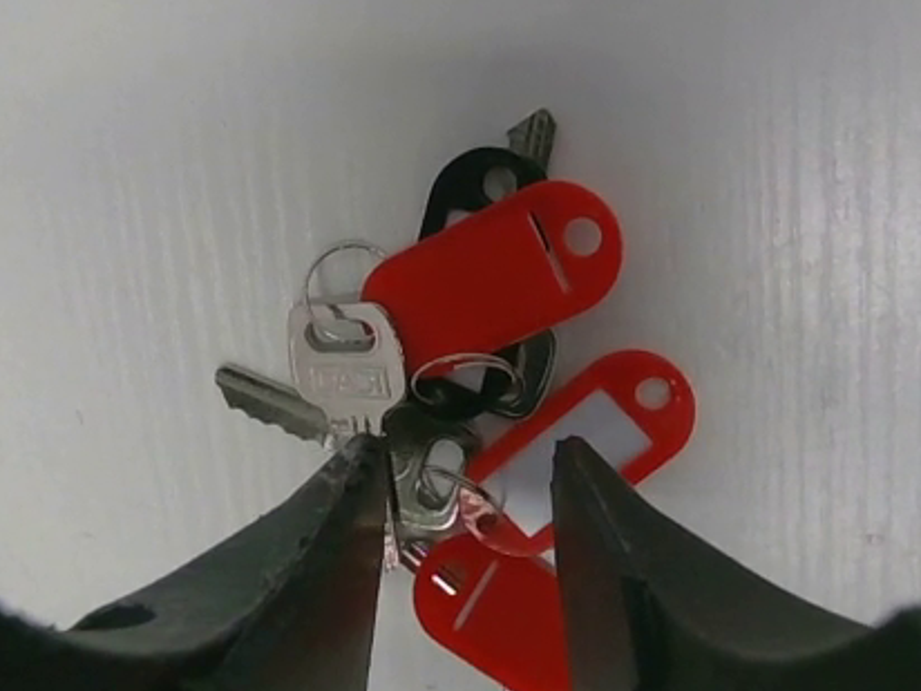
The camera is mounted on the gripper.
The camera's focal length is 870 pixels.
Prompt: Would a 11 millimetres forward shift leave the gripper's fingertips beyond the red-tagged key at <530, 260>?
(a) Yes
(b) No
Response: b

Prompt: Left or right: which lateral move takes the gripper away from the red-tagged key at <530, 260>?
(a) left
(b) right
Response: a

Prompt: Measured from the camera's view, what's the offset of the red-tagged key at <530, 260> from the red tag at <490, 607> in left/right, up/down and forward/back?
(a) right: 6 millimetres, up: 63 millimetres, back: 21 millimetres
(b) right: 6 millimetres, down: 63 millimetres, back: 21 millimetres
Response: a

